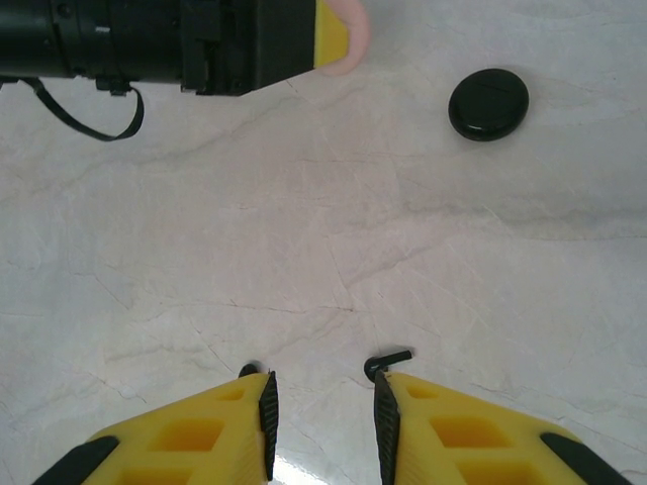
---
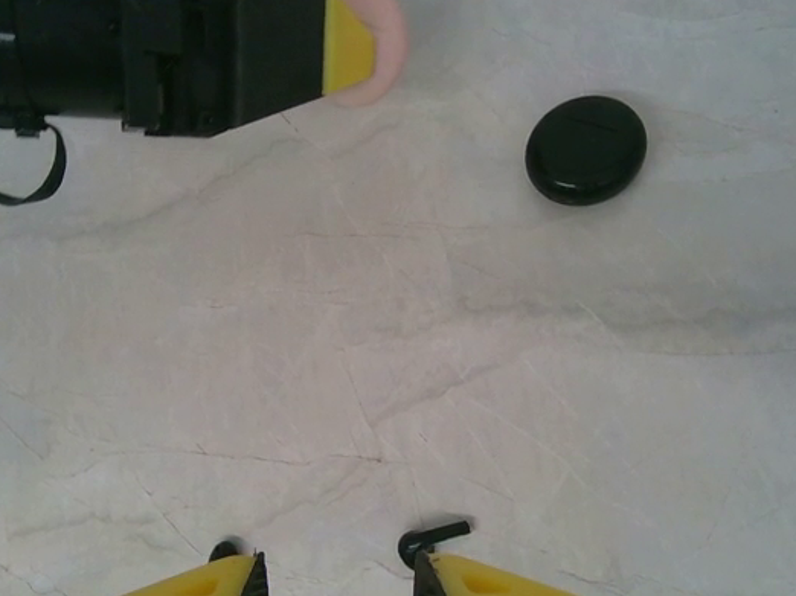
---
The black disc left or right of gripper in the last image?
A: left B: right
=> B: right
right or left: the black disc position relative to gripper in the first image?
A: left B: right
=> B: right
